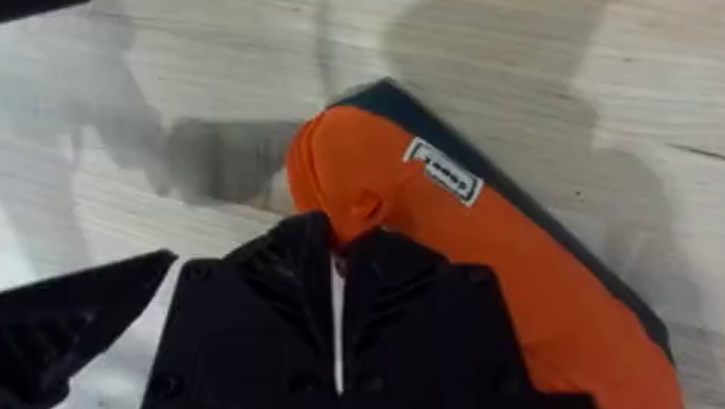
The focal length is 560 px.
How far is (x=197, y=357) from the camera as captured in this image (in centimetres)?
11.3

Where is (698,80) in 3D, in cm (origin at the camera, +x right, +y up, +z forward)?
(15.0, 5.6, 25.9)

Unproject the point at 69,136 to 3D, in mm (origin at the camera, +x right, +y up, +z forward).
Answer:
(-183, 43, 341)

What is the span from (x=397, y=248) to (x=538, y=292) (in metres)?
0.099

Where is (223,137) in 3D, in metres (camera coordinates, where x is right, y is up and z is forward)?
(-0.080, 0.039, 0.319)

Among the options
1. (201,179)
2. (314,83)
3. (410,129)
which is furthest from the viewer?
(201,179)

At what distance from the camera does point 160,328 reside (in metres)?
0.386

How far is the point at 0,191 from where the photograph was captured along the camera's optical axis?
0.370m

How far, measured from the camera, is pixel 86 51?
316mm

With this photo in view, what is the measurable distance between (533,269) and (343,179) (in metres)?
0.087

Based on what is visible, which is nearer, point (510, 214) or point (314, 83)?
point (510, 214)

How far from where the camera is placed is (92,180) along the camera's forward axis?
35.0 centimetres

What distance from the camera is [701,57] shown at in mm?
255

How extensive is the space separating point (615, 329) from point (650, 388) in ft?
0.083

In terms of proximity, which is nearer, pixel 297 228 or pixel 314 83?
pixel 297 228

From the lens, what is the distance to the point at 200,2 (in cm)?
29.1

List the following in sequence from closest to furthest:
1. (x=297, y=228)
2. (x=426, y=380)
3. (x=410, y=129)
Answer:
(x=426, y=380) → (x=297, y=228) → (x=410, y=129)

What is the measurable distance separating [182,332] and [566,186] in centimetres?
22.4

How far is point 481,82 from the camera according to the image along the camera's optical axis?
0.913ft

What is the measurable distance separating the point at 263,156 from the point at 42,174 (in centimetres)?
15.8

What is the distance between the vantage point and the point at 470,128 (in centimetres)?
28.8

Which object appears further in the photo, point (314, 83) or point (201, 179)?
point (201, 179)

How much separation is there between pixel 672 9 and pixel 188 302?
238 millimetres
